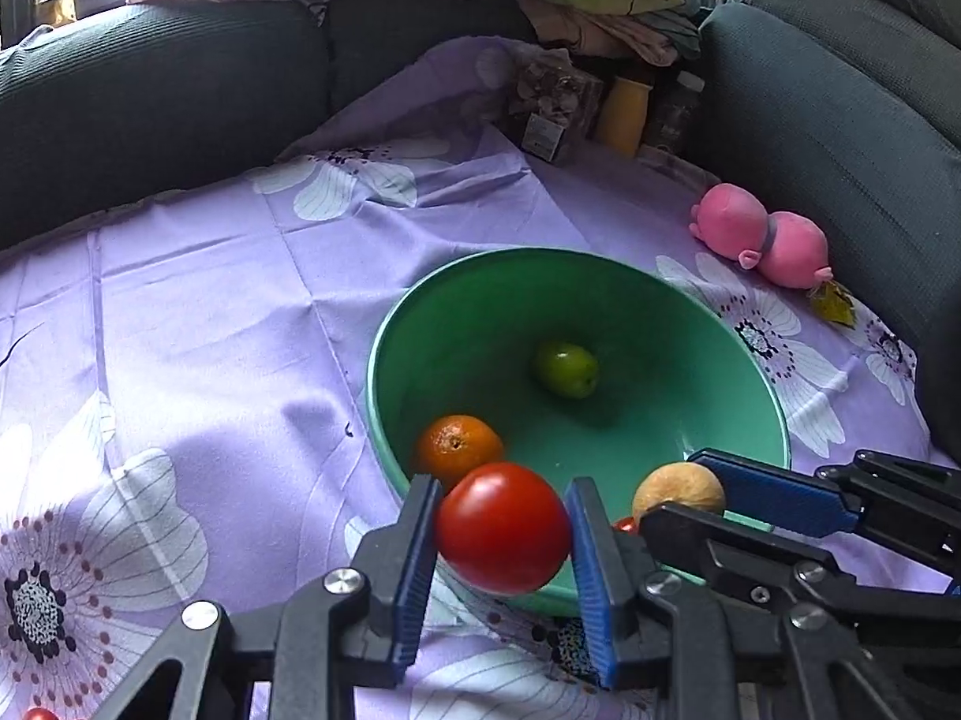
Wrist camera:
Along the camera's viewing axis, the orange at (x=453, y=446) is 22.2 cm out.
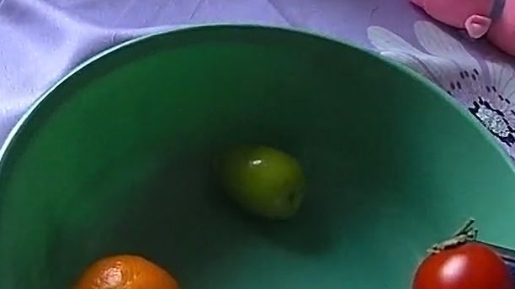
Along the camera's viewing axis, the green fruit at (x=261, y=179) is 23.4 cm out.
